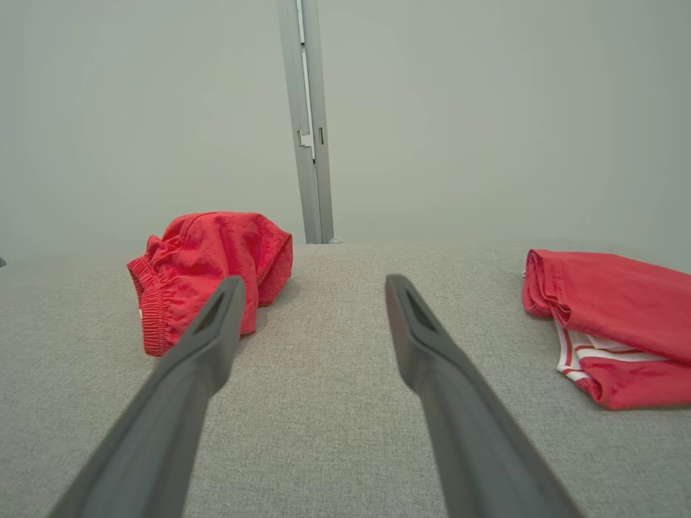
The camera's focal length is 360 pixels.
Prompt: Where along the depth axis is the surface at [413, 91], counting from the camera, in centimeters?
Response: roughly 72.3 cm

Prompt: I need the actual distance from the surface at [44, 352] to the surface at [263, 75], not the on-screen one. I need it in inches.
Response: roughly 25.0 in

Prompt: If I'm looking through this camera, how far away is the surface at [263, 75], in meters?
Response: roughly 0.717 m

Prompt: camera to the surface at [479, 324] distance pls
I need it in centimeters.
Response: roughly 34.1 cm

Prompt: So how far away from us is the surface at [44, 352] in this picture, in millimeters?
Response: roughly 322 mm

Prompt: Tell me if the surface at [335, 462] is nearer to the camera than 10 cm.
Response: no

